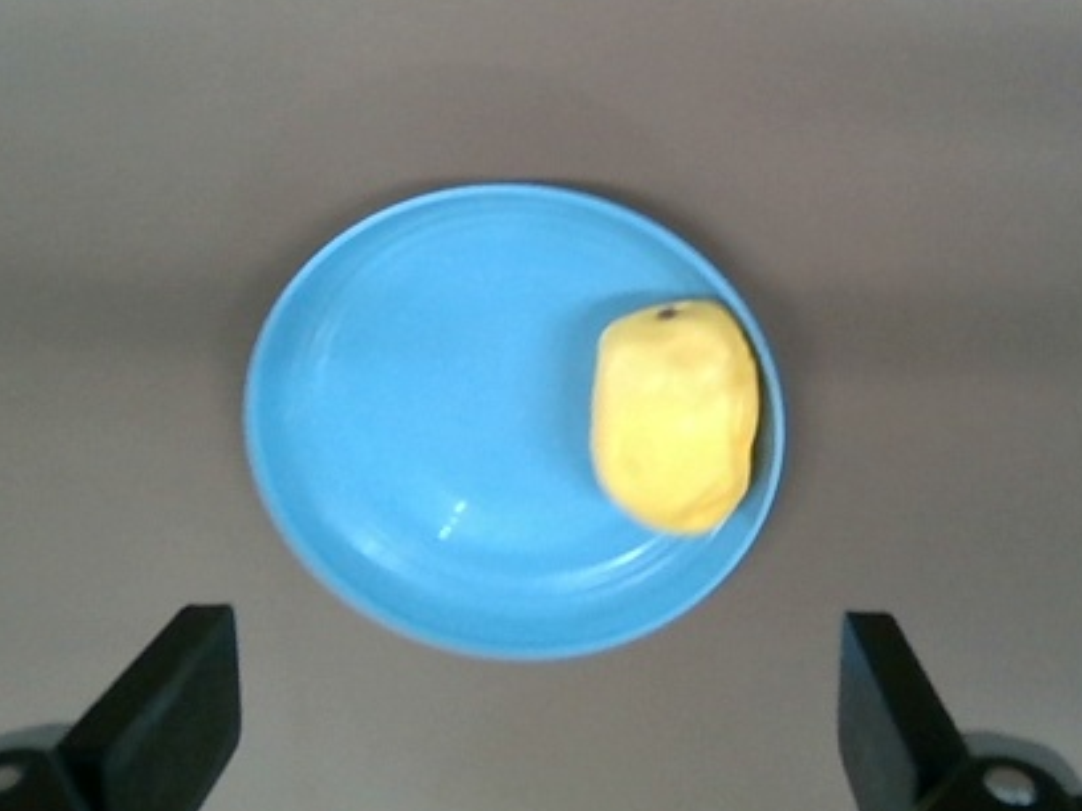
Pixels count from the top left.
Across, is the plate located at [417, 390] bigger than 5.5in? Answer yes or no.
yes
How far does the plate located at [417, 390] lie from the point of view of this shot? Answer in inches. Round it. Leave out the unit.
16
